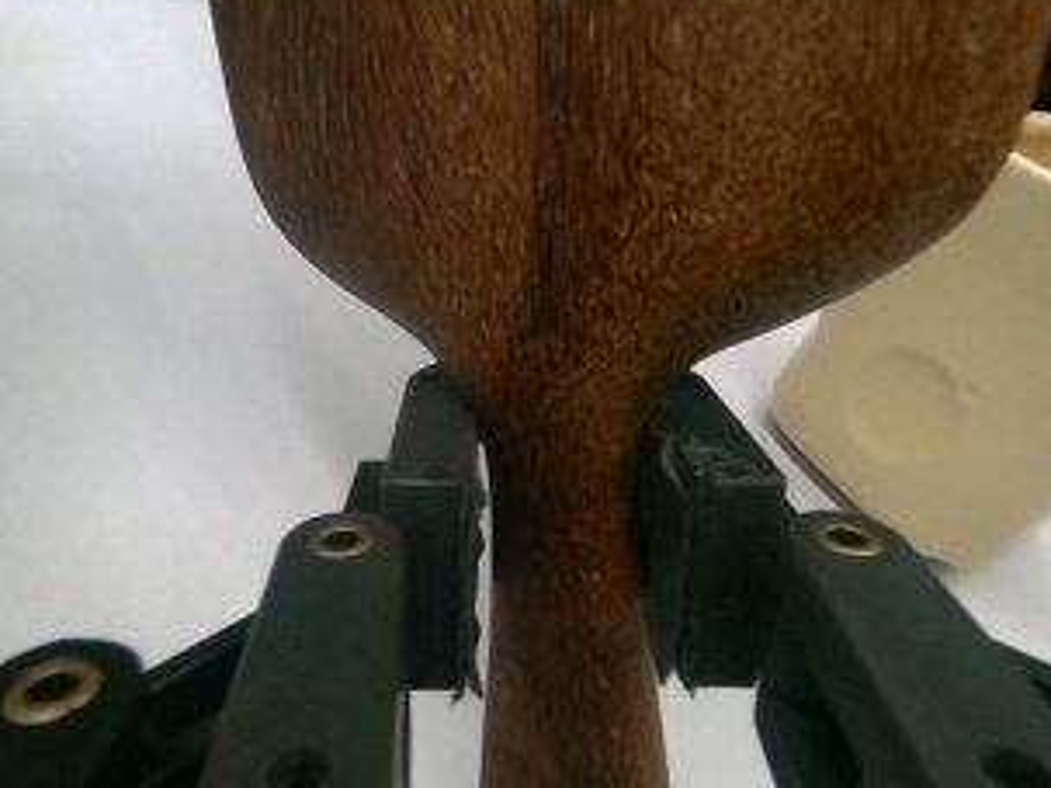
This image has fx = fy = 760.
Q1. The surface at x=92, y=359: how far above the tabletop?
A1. 0 mm

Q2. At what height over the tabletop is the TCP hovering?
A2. 78 mm

